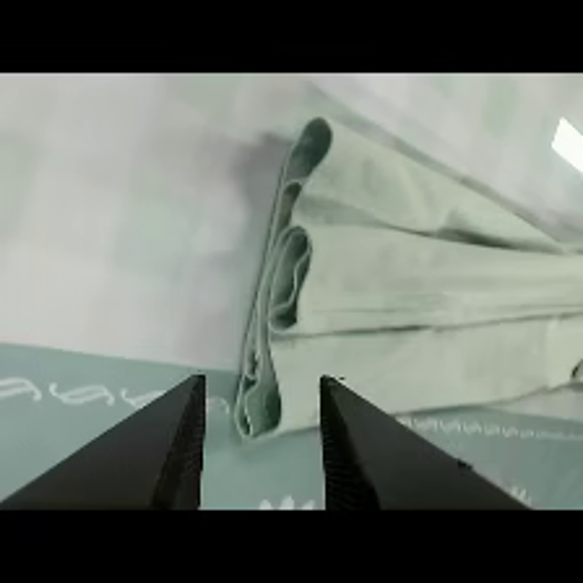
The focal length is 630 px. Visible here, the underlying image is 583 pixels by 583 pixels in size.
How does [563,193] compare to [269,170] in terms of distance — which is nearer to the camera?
[269,170]

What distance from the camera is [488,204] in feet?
1.448

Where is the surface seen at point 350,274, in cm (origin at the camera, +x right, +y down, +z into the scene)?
(4.6, -1.6, 36.3)

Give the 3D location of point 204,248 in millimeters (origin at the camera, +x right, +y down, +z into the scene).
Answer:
(-32, -25, 296)

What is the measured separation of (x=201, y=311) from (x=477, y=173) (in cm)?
23.6

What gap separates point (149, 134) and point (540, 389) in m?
0.445

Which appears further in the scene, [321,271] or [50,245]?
[321,271]

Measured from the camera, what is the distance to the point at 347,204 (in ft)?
1.147

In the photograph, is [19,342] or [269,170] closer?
[19,342]

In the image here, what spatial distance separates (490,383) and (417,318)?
0.431ft

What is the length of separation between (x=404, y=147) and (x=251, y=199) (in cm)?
11.9

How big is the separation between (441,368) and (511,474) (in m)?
0.185

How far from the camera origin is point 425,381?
1.446 ft

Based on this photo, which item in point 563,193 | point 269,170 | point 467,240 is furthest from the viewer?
point 563,193

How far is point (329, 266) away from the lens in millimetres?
351

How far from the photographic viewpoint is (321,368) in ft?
1.197

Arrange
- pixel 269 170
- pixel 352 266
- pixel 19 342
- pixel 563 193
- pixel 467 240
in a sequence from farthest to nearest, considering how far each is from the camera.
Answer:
pixel 563 193, pixel 467 240, pixel 352 266, pixel 269 170, pixel 19 342

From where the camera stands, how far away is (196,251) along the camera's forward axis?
0.294 meters

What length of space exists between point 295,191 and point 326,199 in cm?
2.4

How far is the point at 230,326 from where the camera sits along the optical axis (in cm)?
31.6

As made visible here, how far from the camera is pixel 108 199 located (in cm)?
26.0

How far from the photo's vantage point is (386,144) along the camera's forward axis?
36.3 centimetres

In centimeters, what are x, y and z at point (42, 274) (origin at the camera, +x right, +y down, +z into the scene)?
(-9.1, -1.1, 24.9)
